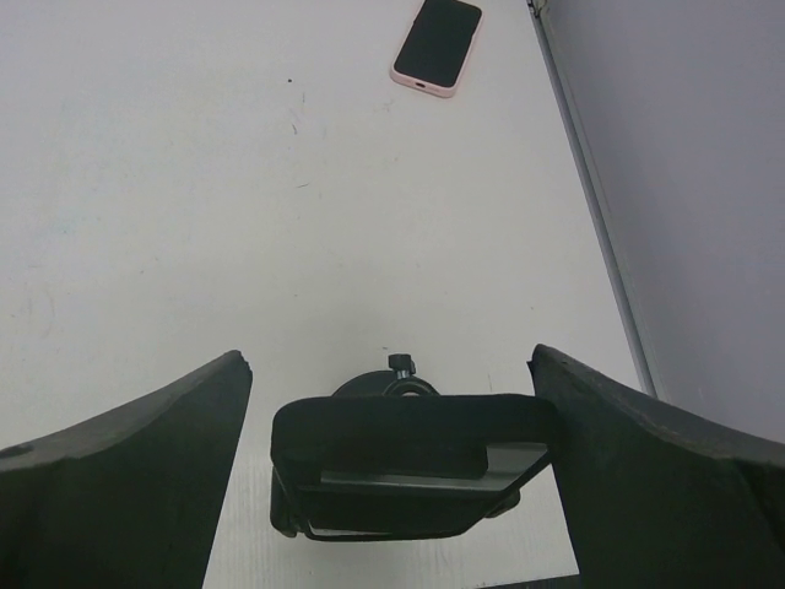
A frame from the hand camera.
the pink-cased phone sideways correction (cm; count right as positive) = +1.3
end effector to the pink-cased phone axial (cm) = 42.6
